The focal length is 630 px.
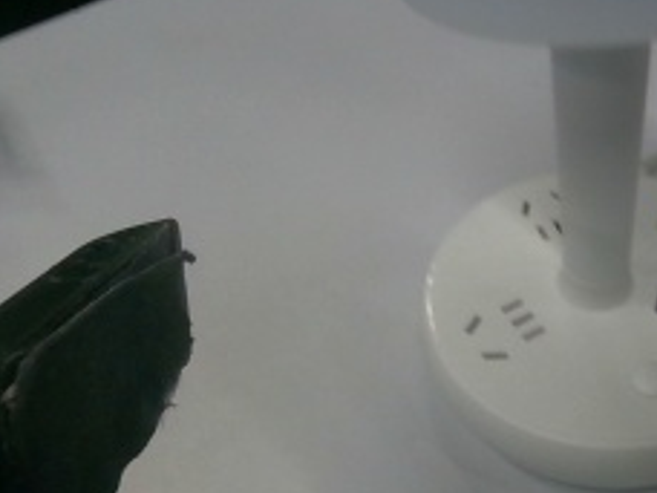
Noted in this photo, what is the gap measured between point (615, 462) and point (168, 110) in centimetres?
32.8

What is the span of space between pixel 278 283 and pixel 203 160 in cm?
11.1

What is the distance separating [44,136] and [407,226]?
10.06 inches

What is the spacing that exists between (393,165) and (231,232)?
0.084 meters

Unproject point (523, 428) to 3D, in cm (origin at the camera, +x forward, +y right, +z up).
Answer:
(17.3, 5.5, -5.1)

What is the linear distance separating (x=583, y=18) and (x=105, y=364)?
8.5cm

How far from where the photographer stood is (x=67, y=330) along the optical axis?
69mm

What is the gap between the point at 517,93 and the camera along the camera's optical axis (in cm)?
32.6

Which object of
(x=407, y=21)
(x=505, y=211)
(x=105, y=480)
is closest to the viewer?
(x=105, y=480)

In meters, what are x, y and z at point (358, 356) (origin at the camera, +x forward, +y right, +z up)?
(0.240, 0.012, -0.041)

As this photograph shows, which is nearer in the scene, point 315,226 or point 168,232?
point 168,232

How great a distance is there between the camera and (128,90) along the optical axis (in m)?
0.431

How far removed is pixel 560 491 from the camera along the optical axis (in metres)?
0.185

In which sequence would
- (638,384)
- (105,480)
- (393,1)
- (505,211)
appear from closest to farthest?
(105,480) < (638,384) < (505,211) < (393,1)

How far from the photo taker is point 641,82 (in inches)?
5.33

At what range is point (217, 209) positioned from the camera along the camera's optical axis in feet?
1.058

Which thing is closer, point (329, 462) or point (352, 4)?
point (329, 462)

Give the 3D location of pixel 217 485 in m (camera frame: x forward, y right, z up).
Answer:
(0.220, -0.036, -0.079)

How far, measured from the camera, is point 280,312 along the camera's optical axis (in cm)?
26.5

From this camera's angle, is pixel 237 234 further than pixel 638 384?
Yes

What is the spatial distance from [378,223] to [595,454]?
0.481ft

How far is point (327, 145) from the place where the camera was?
33.7 cm

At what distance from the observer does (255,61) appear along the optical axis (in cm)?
42.0
